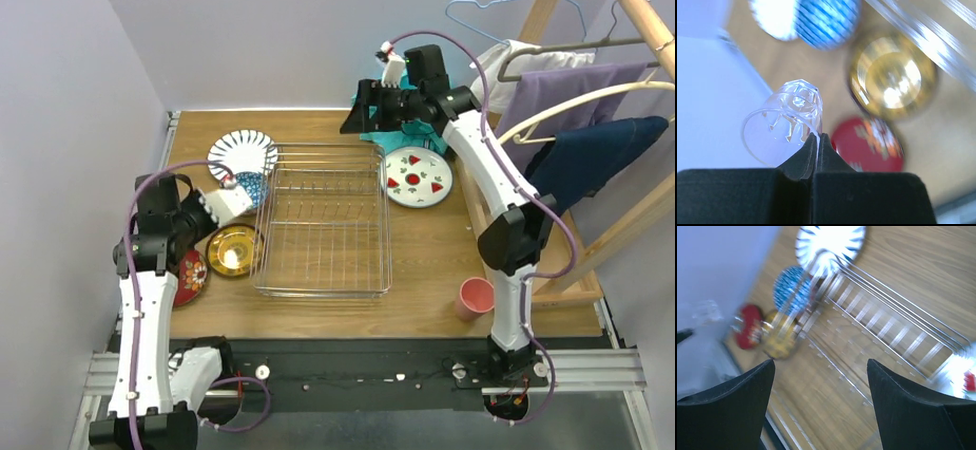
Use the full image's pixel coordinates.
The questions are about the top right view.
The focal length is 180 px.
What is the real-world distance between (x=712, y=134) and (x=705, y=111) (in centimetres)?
6.2

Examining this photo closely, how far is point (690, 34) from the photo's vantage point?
0.521m

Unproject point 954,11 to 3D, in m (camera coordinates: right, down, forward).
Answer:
(0.178, -0.144, 0.254)

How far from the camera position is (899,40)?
0.977 ft

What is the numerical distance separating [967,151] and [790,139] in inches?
10.91

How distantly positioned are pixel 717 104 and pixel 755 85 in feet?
0.458

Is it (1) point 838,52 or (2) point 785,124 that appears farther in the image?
(1) point 838,52

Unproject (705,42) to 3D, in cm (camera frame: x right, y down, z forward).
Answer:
(-37.6, -22.0, 55.7)

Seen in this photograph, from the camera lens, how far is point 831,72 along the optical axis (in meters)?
0.388

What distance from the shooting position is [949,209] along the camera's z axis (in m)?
0.314

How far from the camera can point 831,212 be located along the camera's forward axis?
29 millimetres

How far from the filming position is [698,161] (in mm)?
327

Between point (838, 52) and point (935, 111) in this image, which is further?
point (838, 52)

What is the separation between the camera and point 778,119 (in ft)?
0.509

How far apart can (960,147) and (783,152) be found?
27.6 centimetres

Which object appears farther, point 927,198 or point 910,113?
point 910,113

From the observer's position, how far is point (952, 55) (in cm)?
26.6
